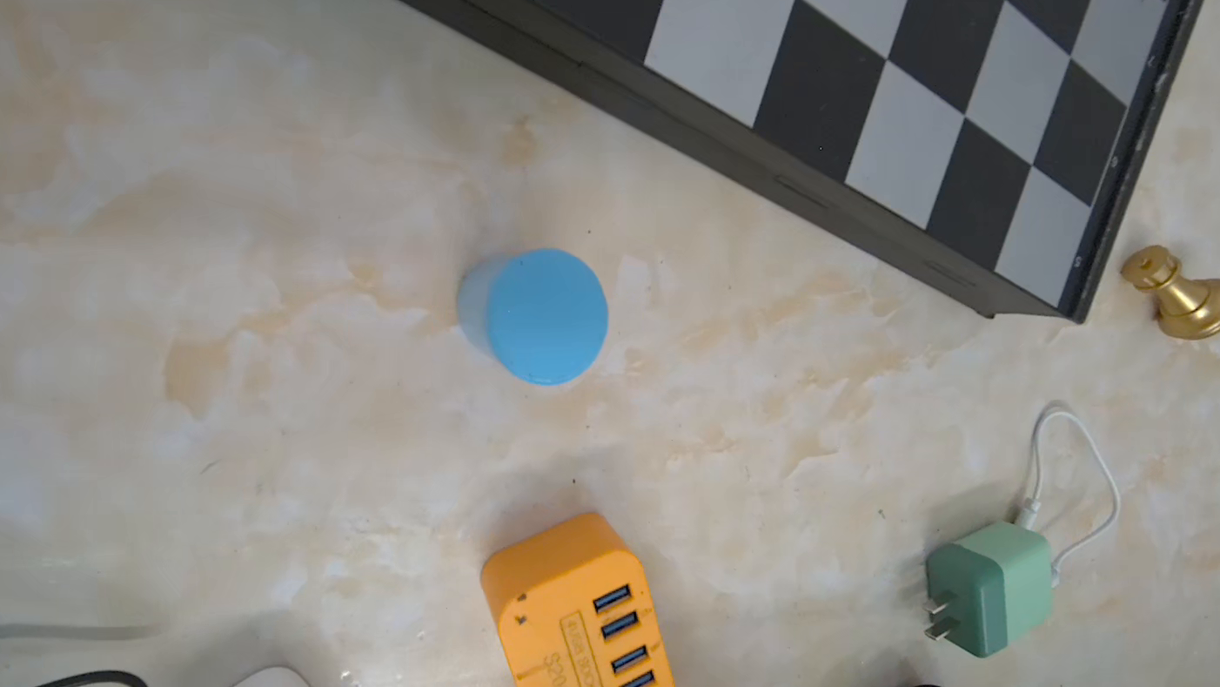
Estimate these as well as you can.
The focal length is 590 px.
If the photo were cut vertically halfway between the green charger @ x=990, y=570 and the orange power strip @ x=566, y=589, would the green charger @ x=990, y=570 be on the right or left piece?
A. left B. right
B
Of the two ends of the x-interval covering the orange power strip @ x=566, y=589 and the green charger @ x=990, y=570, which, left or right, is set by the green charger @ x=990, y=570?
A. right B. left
A
